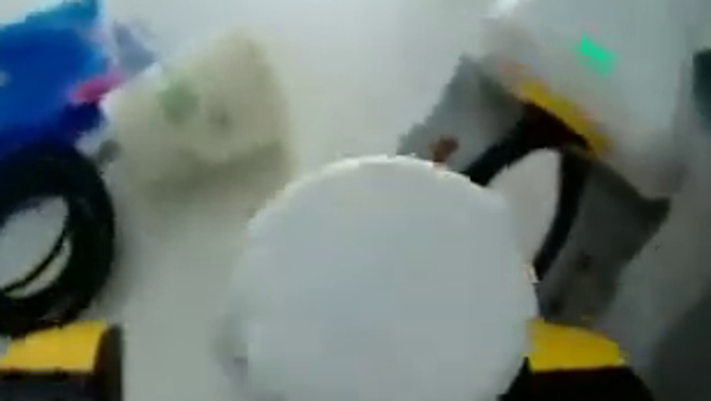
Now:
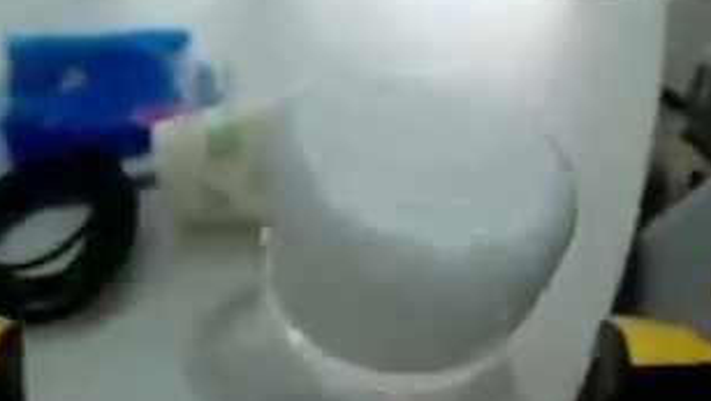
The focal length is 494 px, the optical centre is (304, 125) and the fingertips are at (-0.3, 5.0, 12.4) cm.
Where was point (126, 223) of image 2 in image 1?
[103, 207]
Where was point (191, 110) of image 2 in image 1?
[127, 76]
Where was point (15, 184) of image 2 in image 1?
out of view
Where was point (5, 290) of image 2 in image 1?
[14, 312]
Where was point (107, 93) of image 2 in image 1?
[35, 83]
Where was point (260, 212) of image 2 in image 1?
[232, 155]
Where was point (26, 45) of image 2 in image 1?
out of view
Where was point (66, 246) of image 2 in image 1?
[55, 250]
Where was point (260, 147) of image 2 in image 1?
[214, 94]
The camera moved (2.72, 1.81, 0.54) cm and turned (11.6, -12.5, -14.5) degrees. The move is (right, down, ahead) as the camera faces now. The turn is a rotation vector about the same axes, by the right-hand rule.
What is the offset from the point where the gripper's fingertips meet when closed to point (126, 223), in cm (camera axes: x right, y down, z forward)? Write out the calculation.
Same point in image 1: (103, 207)
Lens distortion: large, but it has little effect on this depth
With the camera's turn undone = (103, 207) rotated by (-11.6, 12.5, 14.5) degrees = (188, 265)
Shift in x = 188 - 126 = 62 px
Pixels from centre = 188 - 304 = -116 px
Depth = (focal length * move right - pixels from centre * move ahead) / shift = (494 * 2.72 - (-116) * 0.54) / 62 = (1343.68 - (-62.64)) / 62 = 1406.32 / 62 = 22.7 cm
Right of the camera ~ -8.7 cm
Down from the camera ~ 4.8 cm
From the fingertips = (right, down, depth) - fingertips = (-8.7, 4.8, 22.7) - (-0.3, 5.0, 12.4) = (-8.4, -0.2, 10.3) cm
Would the fingertips close on that exact spot? no
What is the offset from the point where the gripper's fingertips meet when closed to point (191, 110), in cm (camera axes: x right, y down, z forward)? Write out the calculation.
Same point in image 1: (127, 76)
Lens distortion: too large to triangulate
Depth ~ 30.9 cm
Right of the camera ~ -7.3 cm
Down from the camera ~ -1.0 cm
From the fingertips = (right, down, depth) - fingertips = (-7.3, -1.0, 30.9) - (-0.3, 5.0, 12.4) = (-7.0, -6.0, 18.5) cm
Would the fingertips close on that exact spot? no
